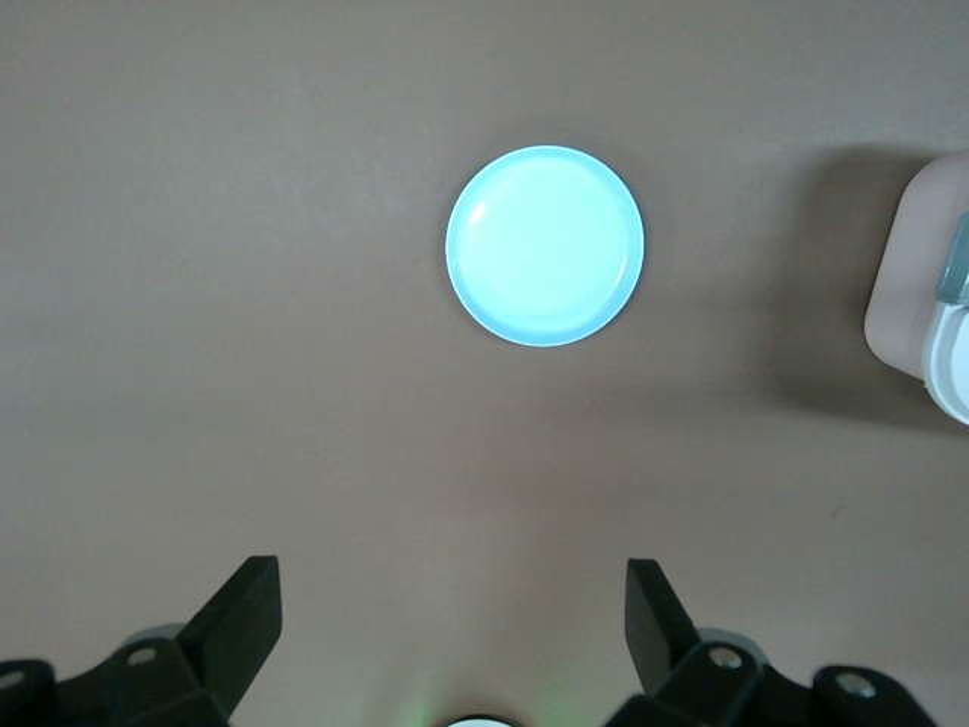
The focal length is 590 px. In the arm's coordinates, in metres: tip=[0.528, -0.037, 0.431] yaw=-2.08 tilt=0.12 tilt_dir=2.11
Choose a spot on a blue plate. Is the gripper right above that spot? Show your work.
Blue plate: at (547, 235)
Going straight down, the gripper lands at: (504, 350)
Gap right in the image ≈ 0.043 m
Gap up in the image ≈ 0.112 m
Image right, in the arm's axes = (cos(yaw), sin(yaw)) = (cos(-2.08), sin(-2.08)) = (-0.487, -0.873)
Image up, in the arm's axes = (-sin(yaw), cos(yaw)) = (0.873, -0.487)
Move = gap right × image right + gap up × image up = 0.043 × (-0.487, -0.873) + 0.112 × (0.873, -0.487) = (0.077, -0.092) m
Target = tip + move = (0.528, -0.037) + (0.077, -0.092) = (0.605, -0.129) m
Length of the move = √(0.077² + (-0.092)²) = 0.120 m
Lined up (within 0.02 m)? 0.120 ≥ 0.02, so no
